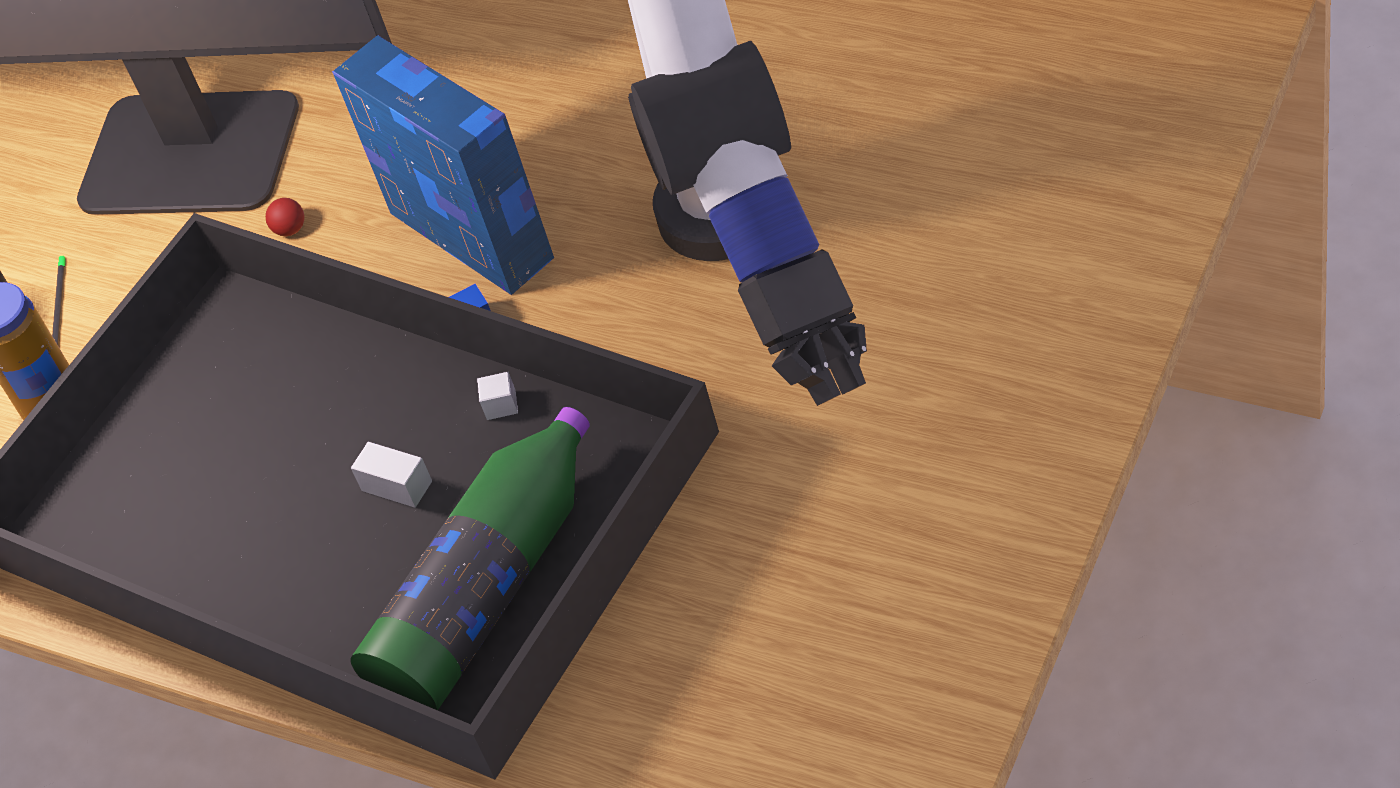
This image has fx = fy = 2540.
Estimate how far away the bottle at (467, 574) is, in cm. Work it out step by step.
True span ≈ 31.6 cm
Edge pixels: (389, 690), (578, 411)
Span in pixels = √((578 − 389)² + (690 − 411)²) = 337 px
Distance = focal length × true span / span in pixels = 2540 × 31.6 / 337 = 238.2 cm
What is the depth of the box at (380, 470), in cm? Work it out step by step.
True span ≈ 7.2 cm
Edge pixels: (354, 462), (428, 485)
Span in pixels = √((428 − 354)² + (485 − 462)²) = 77 px
Distance = focal length × true span / span in pixels = 2540 × 7.2 / 77 = 237.5 cm
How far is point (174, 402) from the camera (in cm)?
250.6
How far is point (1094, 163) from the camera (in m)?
2.48
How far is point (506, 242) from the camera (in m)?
2.47
